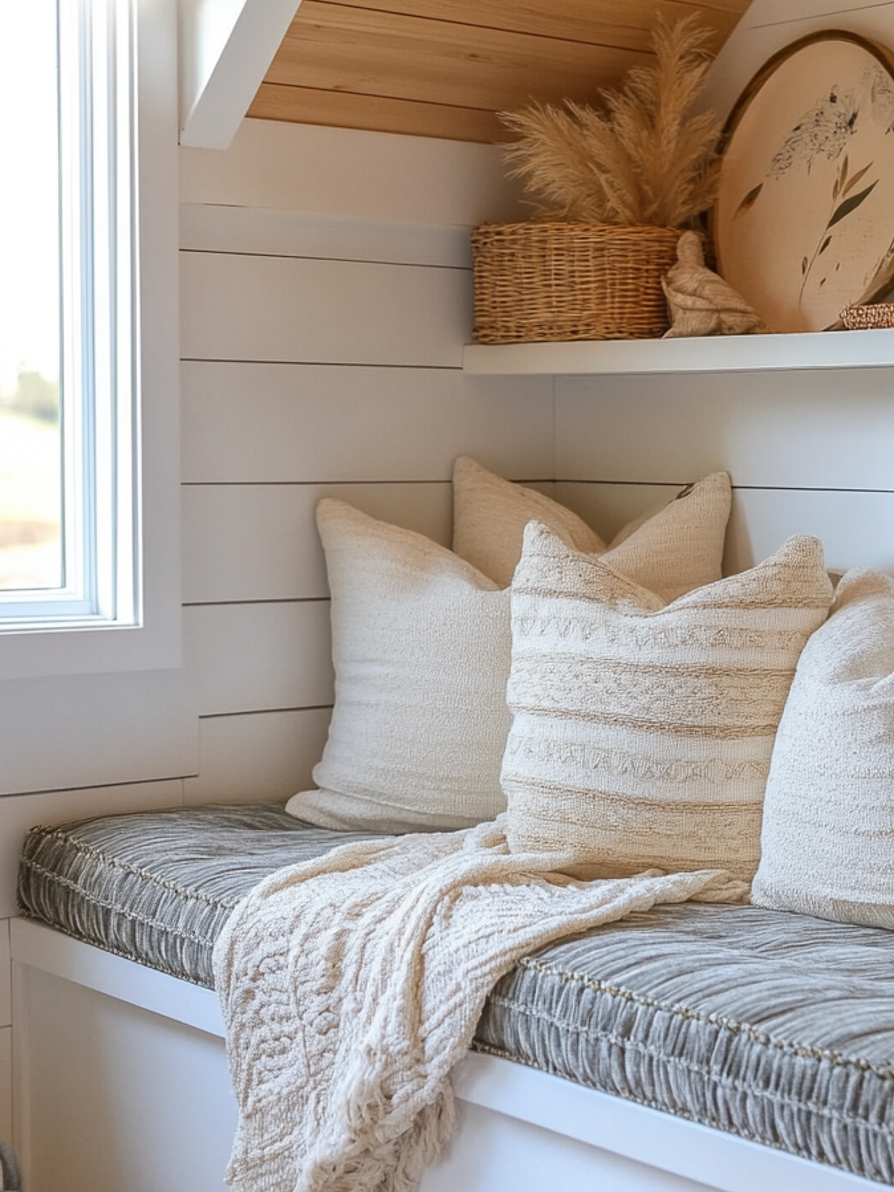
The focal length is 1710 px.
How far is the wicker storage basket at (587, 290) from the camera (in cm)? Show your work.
Edges: (471, 260), (676, 257)
True span ≈ 31.7 cm
Span in the image = √((676 − 471)² + (260 − 257)²) = 205 px
Distance = focal length × true span ÷ span in the image = 1710 × 31.7 ÷ 205 = 264.4 cm
